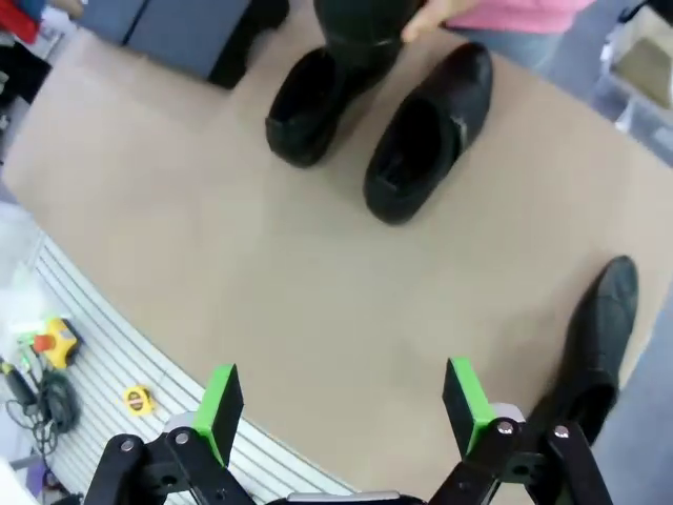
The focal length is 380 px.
A straight line from the surface at (210, 39) to the lone loafer seen at (595, 338) would be 23.9 inches long.
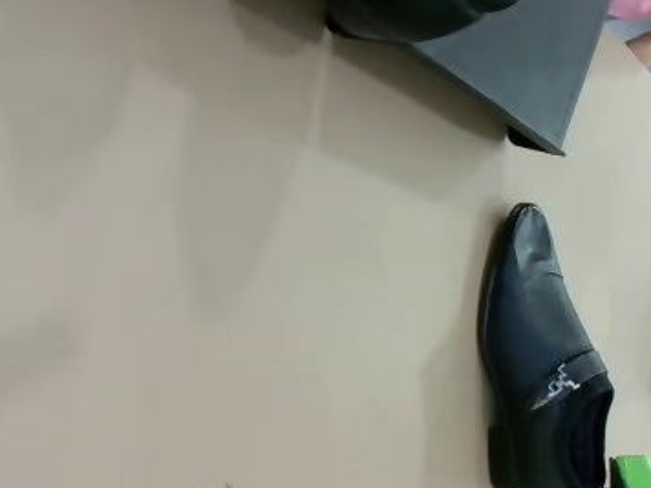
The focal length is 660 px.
A straight line from the surface at (544, 399) to the surface at (181, 33) would be 15.3 inches long.
